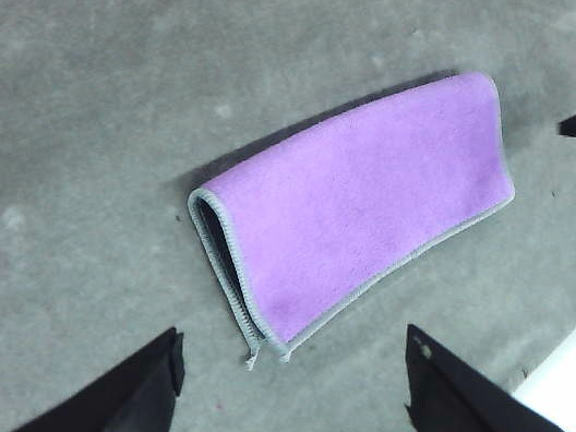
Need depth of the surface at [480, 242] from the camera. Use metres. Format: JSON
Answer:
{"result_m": 0.408}
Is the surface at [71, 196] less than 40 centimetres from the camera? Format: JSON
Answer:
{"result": true}
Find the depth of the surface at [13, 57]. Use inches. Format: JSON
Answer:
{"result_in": 9.7}
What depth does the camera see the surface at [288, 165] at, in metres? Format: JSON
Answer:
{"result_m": 0.303}
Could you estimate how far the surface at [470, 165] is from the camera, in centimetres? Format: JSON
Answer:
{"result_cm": 39.8}
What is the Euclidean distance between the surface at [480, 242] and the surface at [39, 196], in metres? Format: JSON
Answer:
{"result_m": 0.326}
